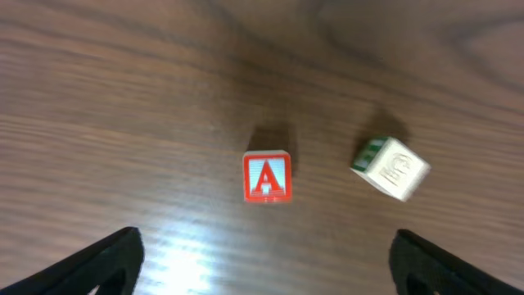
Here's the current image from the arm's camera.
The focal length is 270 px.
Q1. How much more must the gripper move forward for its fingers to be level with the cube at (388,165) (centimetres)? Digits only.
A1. 7.7

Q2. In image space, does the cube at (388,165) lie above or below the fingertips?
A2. above

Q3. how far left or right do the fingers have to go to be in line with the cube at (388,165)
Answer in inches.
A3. right 3.2

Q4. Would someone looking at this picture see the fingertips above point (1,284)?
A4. yes

